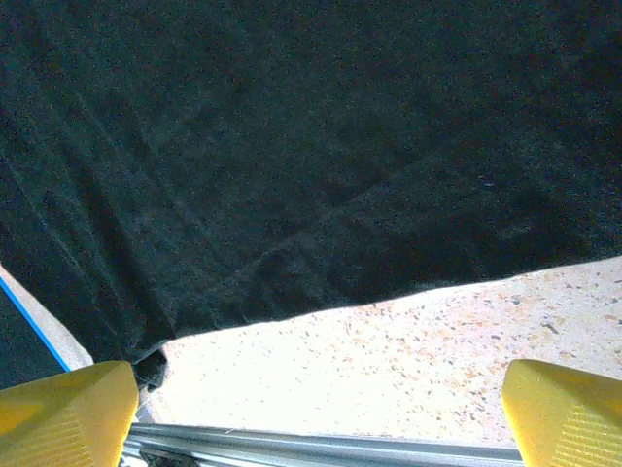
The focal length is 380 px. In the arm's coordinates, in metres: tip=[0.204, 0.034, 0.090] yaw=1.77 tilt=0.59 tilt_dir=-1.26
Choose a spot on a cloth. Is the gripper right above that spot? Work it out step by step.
Cloth: at (219, 164)
Spot straight below the gripper: (429, 239)
Error right in the picture ≈ -0.115 m
Error up in the picture ≈ 0.010 m
Picture right, in the arm's axes = (cos(yaw), sin(yaw)) = (cos(1.77), sin(1.77)) = (-0.198, 0.980)
Picture up, in the arm's axes = (-sin(yaw), cos(yaw)) = (-0.980, -0.198)
Move = error right * picture right + error up * picture up = -0.115 * (-0.198, 0.980) + 0.010 * (-0.980, -0.198) = (0.013, -0.115) m
Target = tip + move = (0.204, 0.034) + (0.013, -0.115) = (0.217, -0.081) m
Length of the move = sqrt(0.013^2 + (-0.115)^2) = 0.116 m
Lined up (within 0.02 m)? 0.116 >= 0.02, so no
